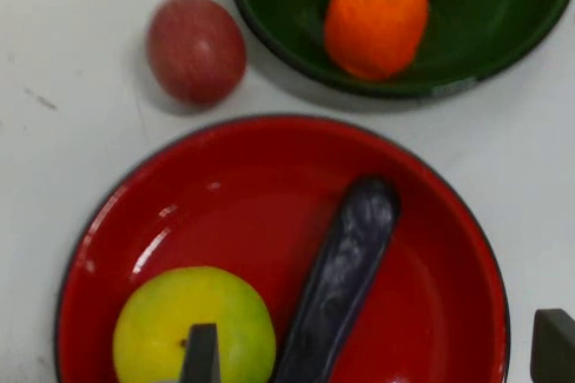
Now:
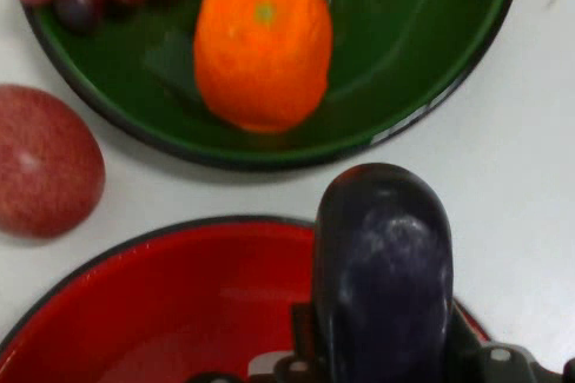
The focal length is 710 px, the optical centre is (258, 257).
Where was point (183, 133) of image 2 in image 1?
[306, 60]
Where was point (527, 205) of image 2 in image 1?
[534, 175]
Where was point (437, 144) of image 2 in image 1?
[481, 118]
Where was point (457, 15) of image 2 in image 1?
[516, 31]
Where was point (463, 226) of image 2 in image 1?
[485, 178]
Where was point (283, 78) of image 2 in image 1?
[386, 32]
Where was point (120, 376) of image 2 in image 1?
[215, 216]
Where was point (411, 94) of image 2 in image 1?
[471, 73]
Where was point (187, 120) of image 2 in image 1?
[310, 56]
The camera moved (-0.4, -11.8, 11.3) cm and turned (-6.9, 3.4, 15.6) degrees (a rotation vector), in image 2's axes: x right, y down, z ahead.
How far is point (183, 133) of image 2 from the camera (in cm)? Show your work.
Match in image 1: (306, 60)
Lens distortion: small
Corrected for the turn = (306, 60) rotated by (6.9, -3.4, -15.6) degrees = (196, -35)
Shift in y = -35 - 133 = -168 px
Pixels from centre = -35 - 257 = -292 px
Depth = (focal length × move down - pixels from centre × move ahead) / shift = (710 × (-11.8) - (-292) × 11.3) / (-168) = (-8378 - (-3299.6)) / (-168) = -5078.4 / (-168) = 30.2 cm
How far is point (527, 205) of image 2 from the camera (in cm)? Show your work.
Match in image 1: (534, 175)
Lens distortion: small
Corrected for the turn = (534, 175) rotated by (6.9, -3.4, -15.6) degrees = (450, 23)
Shift in y = 23 - 205 = -182 px
Pixels from centre = 23 - 257 = -234 px
Depth = (focal length × move down - pixels from centre × move ahead) / shift = (710 × (-11.8) - (-234) × 11.3) / (-182) = (-8378 - (-2644.2)) / (-182) = -5733.8 / (-182) = 31.5 cm
